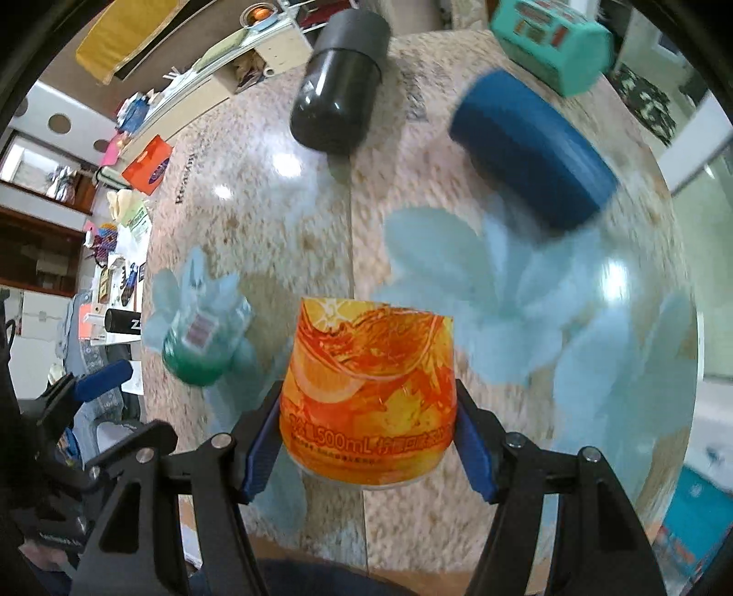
> The orange cup at (371, 394) is how far from the point at (341, 207)? Tell me briefly.
Looks like 0.189 meters.
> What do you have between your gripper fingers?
An orange cup with fruit pictures
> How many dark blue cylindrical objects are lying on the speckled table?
One
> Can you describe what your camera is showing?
A gripper is around an orange printed container above a speckled stone-like table with pale blue flower patterns, where several other containers sit, with a cluttered room behind it.
